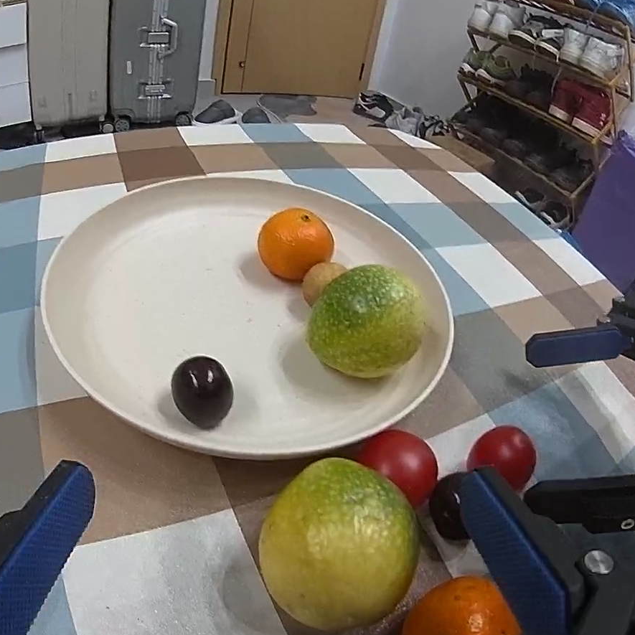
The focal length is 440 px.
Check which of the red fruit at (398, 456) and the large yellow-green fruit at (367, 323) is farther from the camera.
The large yellow-green fruit.
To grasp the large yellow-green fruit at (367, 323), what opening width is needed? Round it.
5 cm.
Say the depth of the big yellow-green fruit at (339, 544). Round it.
10 cm.
